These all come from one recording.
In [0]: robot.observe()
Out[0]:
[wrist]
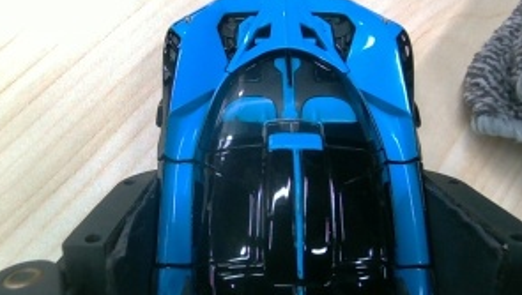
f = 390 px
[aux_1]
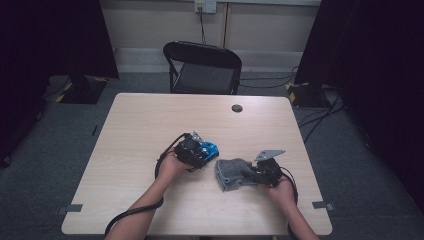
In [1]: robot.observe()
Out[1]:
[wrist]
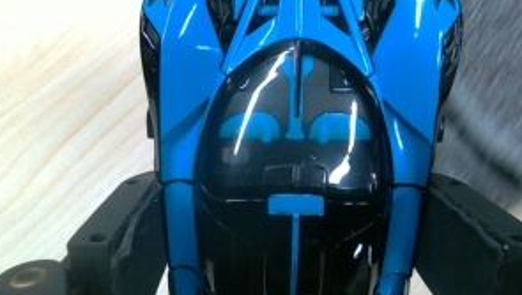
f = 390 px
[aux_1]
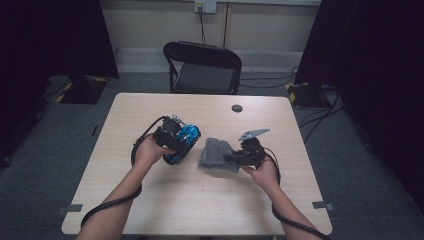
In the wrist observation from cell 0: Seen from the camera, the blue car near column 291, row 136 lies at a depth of 83mm.
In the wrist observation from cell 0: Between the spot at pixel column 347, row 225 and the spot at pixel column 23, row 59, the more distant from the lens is the spot at pixel column 23, row 59.
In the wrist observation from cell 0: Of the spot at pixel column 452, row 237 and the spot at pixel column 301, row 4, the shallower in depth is the spot at pixel column 452, row 237.
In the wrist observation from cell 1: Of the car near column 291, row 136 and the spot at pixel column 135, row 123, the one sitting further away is the spot at pixel column 135, row 123.
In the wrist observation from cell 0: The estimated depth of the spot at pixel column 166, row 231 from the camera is 81mm.
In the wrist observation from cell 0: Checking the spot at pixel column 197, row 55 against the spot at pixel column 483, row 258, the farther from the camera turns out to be the spot at pixel column 197, row 55.
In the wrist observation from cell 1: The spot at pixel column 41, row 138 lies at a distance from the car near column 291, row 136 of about 153mm.
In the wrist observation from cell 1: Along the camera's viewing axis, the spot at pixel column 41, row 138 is 183mm out.
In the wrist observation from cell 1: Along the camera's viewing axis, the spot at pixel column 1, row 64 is 194mm out.
